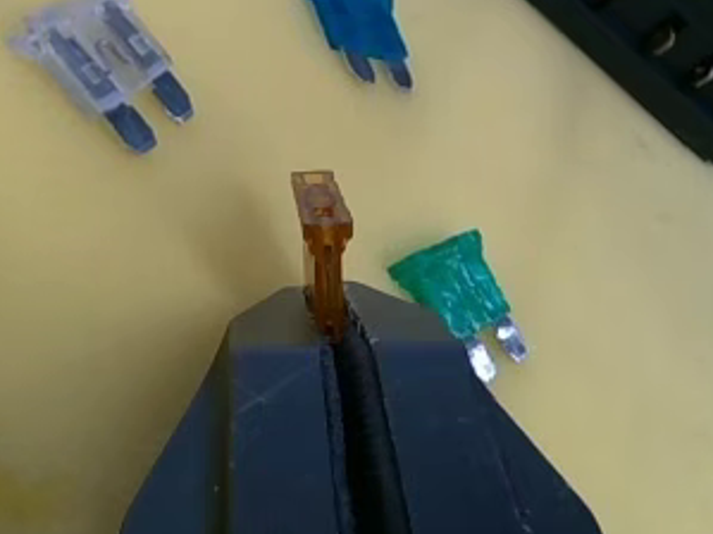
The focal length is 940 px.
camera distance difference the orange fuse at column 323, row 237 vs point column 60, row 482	0.023 meters
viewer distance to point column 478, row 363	0.132 meters
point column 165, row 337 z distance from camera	0.098 meters
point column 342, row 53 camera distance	0.155 meters
